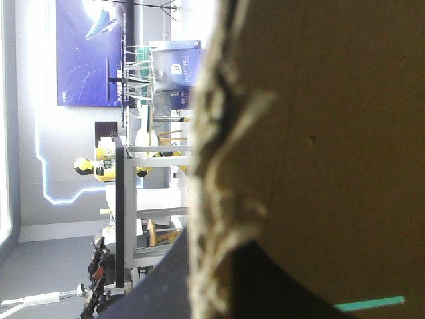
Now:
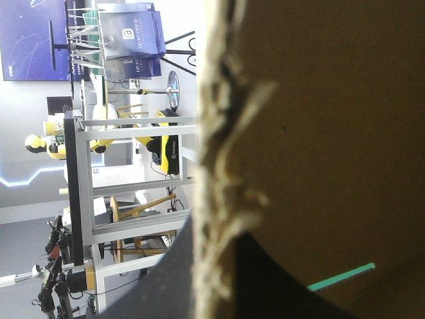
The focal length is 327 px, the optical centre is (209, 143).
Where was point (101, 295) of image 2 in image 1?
out of view
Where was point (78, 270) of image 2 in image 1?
[118, 292]
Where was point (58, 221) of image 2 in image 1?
[101, 242]
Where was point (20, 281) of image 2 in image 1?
[64, 298]
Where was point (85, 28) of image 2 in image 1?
[137, 63]
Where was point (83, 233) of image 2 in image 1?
[125, 256]
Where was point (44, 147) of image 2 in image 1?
[91, 169]
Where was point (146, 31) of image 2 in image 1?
[192, 66]
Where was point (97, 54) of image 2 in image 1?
[147, 86]
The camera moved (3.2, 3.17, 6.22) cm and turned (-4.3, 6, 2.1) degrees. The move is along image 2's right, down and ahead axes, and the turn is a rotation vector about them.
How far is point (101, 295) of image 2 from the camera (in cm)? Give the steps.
Match in image 1: out of view, so can't triangulate
Estimated depth ≈ 179.0 cm
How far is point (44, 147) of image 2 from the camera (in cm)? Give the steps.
Match in image 1: (91, 169)
Lens distortion: small
With the camera's turn undone = (91, 169) rotated by (4.3, -6, -2.1) degrees = (52, 150)
Parallax in x = 52 - 44 = 8 px, too small to triangulate
Estimated depth ≈ 303.7 cm
